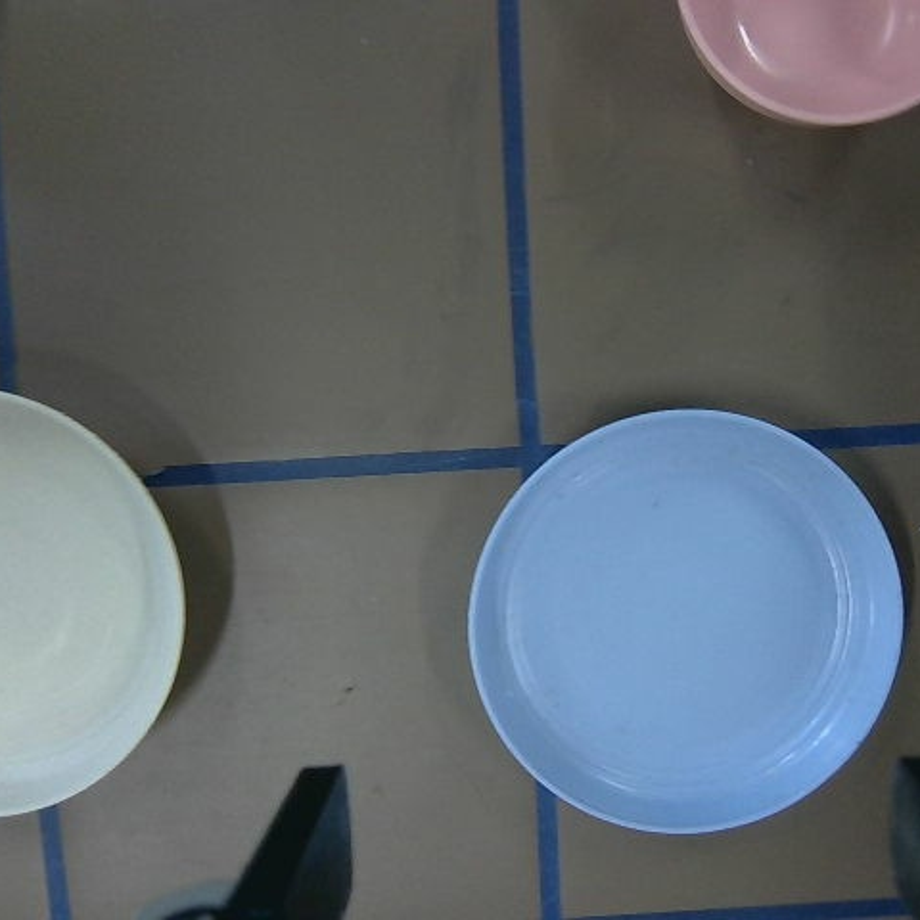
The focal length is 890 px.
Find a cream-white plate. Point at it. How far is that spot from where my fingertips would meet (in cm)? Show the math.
Where the fingertips would meet: at (613, 781), depth ≈ 16.0 cm
Cream-white plate: at (37, 606), depth ≈ 42.5 cm
Ahead = object depth - fingertip depth = 42.5 - 16.0 = 26.5 cm
Right of the fingertips ≈ -25.6 cm
Down from the fingertips ≈ 1.2 cm
Total distance = √(ahead² + right² + down²) = √(26.5² + (-25.6)² + 1.2²) = 36.9 cm
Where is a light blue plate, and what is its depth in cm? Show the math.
Pixel: (683, 618)
Edges: (532, 775), (840, 468)
Size in pixels = √((840 - 532)² + (775 - 468)²) = 435 px
True size ≈ 20.3 cm
Depth = focal length × true size / size in pixels = 890 × 20.3 / 435 = 41.5 cm
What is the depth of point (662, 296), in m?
0.422
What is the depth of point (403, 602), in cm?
43.4
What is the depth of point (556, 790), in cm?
42.0
